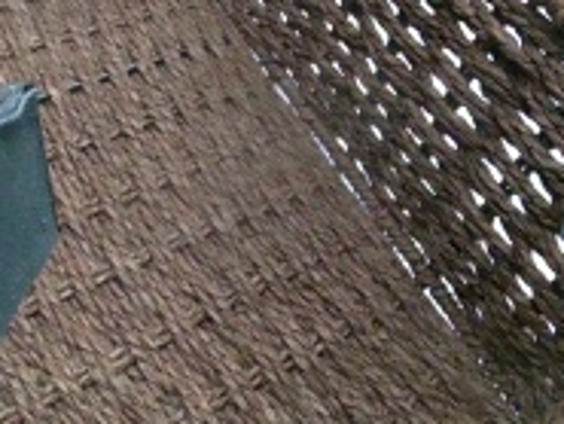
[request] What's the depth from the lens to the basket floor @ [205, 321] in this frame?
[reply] 21 cm.
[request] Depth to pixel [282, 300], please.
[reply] 22 cm.
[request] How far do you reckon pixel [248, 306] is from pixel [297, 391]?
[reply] 3 cm.
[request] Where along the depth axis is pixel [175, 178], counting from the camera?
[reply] 24 cm.
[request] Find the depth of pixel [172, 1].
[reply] 28 cm.
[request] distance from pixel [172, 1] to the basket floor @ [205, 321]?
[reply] 14 cm.
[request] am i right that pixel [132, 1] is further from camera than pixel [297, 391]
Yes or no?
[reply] Yes.
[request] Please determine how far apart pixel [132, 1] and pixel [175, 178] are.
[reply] 9 cm.
